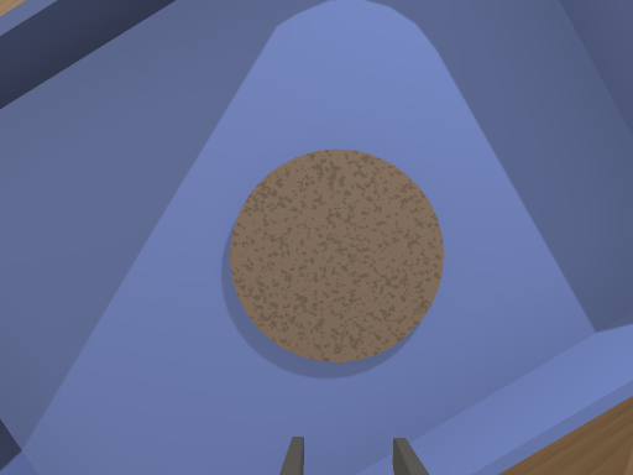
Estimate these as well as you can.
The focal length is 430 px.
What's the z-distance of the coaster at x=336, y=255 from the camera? Looks like 178 millimetres.
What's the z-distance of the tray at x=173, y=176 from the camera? Looks like 179 millimetres.
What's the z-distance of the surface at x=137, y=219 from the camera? Looks like 180 millimetres.
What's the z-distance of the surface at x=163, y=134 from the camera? Looks like 178 millimetres.
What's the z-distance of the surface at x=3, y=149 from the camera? Looks like 177 millimetres.
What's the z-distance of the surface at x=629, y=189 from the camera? Looks like 183 millimetres.
